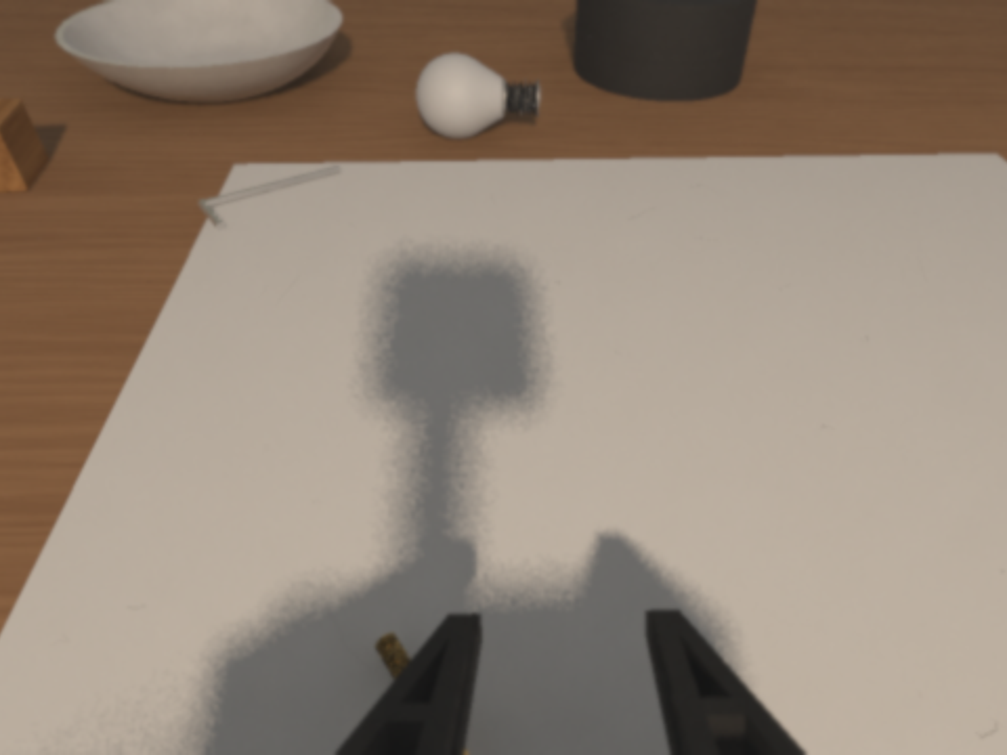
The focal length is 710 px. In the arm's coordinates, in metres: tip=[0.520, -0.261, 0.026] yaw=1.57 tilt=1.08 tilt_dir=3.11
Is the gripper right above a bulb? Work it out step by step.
Bulb: at (468, 97)
Where the gripper would land, going straight down: (556, 705)
Gap right in the image ≈ -0.036 m
Gap up in the image ≈ 0.258 m
Image right, in the arm's axes = (cos(yaw), sin(yaw)) = (cos(1.57), sin(1.57)) = (0.001, 1.000)
Image up, in the arm's axes = (-sin(yaw), cos(yaw)) = (-1.000, 0.001)
Move = gap right × image right + gap up × image up = -0.036 × (0.001, 1.000) + 0.258 × (-1.000, 0.001) = (-0.258, -0.036) m
New position = tip + move = (0.520, -0.261) + (-0.258, -0.036) = (0.262, -0.297) m
Distance to move = √((-0.258)² + (-0.036)²) = 0.260 m
Lined up (within 0.02 m)? 0.260 ≥ 0.02, so no
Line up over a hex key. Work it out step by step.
Hex key: at (259, 191)
Where the gripper would land, going straight down: (556, 705)
Gap right in the image ≈ -0.119 m
Gap up in the image ≈ 0.208 m
Image right, in the arm's axes = (cos(yaw), sin(yaw)) = (cos(1.57), sin(1.57)) = (0.001, 1.000)
Image up, in the arm's axes = (-sin(yaw), cos(yaw)) = (-1.000, 0.001)
Move = gap right × image right + gap up × image up = -0.119 × (0.001, 1.000) + 0.208 × (-1.000, 0.001) = (-0.208, -0.119) m
New position = tip + move = (0.520, -0.261) + (-0.208, -0.119) = (0.312, -0.380) m
Distance to move = √((-0.208)² + (-0.119)²) = 0.240 m
Lined up before moving (within 0.02 m)? 0.240 ≥ 0.02, so no
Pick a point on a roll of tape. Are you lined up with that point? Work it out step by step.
Roll of tape: at (663, 47)
Where the gripper would land, going straight down: (556, 705)
Gap right in the image ≈ 0.060 m
Gap up in the image ≈ 0.325 m
Image right, in the arm's axes = (cos(yaw), sin(yaw)) = (cos(1.57), sin(1.57)) = (0.001, 1.000)
Image up, in the arm's axes = (-sin(yaw), cos(yaw)) = (-1.000, 0.001)
Move = gap right × image right + gap up × image up = 0.060 × (0.001, 1.000) + 0.325 × (-1.000, 0.001) = (-0.325, 0.060) m
New position = tip + move = (0.520, -0.261) + (-0.325, 0.060) = (0.195, -0.201) m
Distance to move = √((-0.325)² + 0.060²) = 0.330 m
Lined up (within 0.02 m)? 0.330 ≥ 0.02, so no
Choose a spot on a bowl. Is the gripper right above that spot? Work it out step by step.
Bowl: at (202, 42)
Where the gripper would land, going straight down: (556, 705)
Gap right in the image ≈ -0.198 m
Gap up in the image ≈ 0.374 m
Image right, in the arm's axes = (cos(yaw), sin(yaw)) = (cos(1.57), sin(1.57)) = (0.001, 1.000)
Image up, in the arm's axes = (-sin(yaw), cos(yaw)) = (-1.000, 0.001)
Move = gap right × image right + gap up × image up = -0.198 × (0.001, 1.000) + 0.374 × (-1.000, 0.001) = (-0.374, -0.198) m
New position = tip + move = (0.520, -0.261) + (-0.374, -0.198) = (0.146, -0.459) m
Distance to move = √((-0.374)² + (-0.198)²) = 0.423 m
Lined up (within 0.02 m)? 0.423 ≥ 0.02, so no
